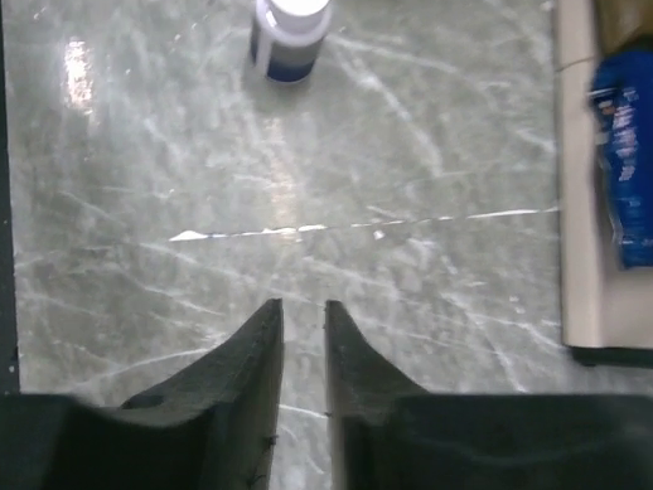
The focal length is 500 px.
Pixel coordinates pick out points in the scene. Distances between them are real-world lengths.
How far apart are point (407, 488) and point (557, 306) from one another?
415mm

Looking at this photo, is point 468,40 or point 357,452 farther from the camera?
point 468,40

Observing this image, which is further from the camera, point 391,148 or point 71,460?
point 391,148

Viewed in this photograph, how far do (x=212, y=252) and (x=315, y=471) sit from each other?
0.172 metres

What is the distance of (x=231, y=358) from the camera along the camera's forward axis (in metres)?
0.097

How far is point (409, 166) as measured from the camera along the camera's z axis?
0.389 meters

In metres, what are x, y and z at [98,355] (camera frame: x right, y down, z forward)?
(-0.153, 0.075, 0.329)

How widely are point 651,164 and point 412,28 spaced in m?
0.206

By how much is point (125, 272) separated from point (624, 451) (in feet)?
1.130

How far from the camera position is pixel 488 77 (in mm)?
412

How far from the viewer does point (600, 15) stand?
0.394m

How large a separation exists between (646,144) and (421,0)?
0.205m

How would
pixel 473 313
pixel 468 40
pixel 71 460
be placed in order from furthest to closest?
1. pixel 468 40
2. pixel 473 313
3. pixel 71 460

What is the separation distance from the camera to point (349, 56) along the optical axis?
38.9 cm

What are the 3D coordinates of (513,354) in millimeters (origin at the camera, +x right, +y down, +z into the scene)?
(147, 86, 390)

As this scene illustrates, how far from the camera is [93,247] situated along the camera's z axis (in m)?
0.336

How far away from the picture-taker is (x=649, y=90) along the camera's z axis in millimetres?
362

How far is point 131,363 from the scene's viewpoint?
33.3 centimetres

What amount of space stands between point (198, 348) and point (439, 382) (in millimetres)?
180

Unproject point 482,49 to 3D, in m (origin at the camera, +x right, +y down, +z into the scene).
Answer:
(0.129, -0.162, 0.413)

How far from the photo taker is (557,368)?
15.59 inches

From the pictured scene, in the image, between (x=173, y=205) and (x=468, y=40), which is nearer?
(x=173, y=205)

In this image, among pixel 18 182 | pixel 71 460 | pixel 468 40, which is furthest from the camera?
pixel 468 40
